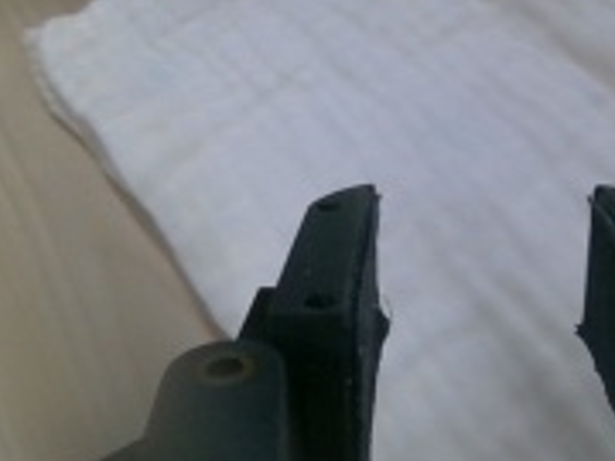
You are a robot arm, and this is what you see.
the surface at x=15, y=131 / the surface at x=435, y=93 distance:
0.12 m
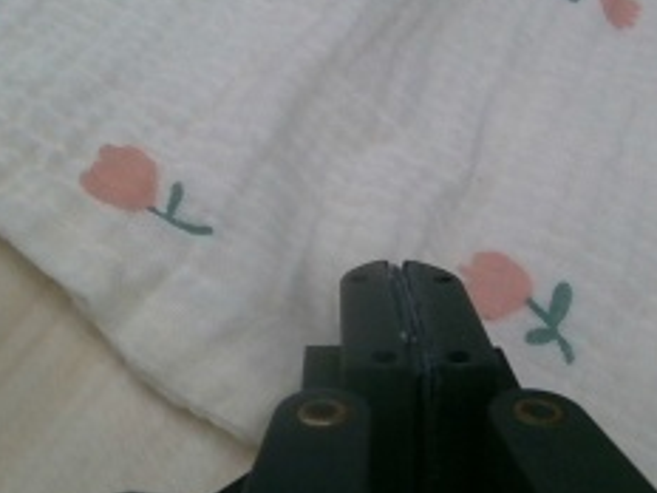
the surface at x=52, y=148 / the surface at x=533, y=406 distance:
0.09 m
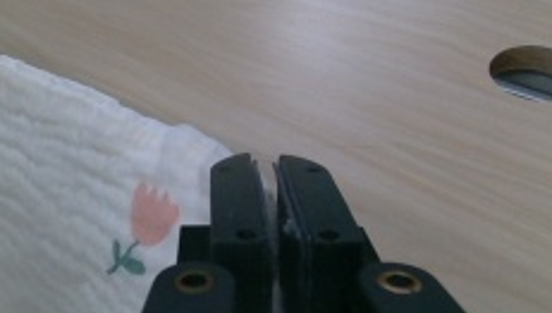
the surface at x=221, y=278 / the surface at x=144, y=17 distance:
0.36 m
